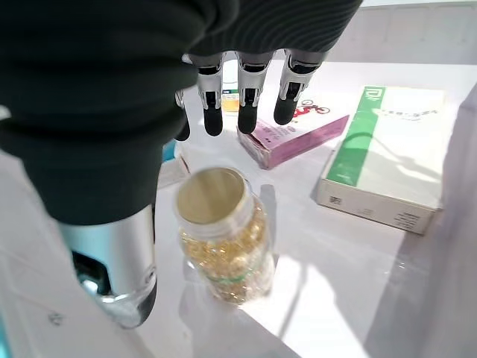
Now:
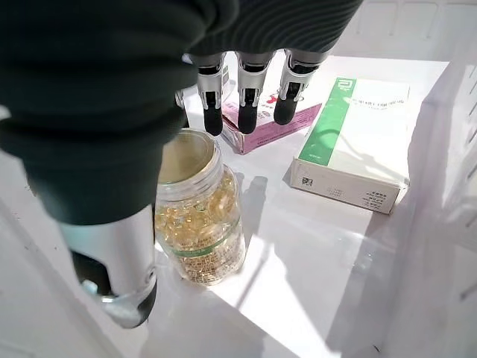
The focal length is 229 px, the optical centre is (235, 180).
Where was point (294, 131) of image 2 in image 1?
[320, 144]
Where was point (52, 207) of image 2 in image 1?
on the gripper
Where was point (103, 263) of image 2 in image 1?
on the gripper
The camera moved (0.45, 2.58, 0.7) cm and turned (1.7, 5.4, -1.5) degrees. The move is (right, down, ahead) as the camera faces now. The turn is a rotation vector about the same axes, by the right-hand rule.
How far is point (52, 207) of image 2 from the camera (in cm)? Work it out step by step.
Same point in image 1: it moves with the camera, so can't triangulate
Depth by eye ≈ 5.6 cm
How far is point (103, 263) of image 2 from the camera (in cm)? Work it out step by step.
Same point in image 1: it moves with the camera, so can't triangulate
Depth by eye ≈ 6.6 cm
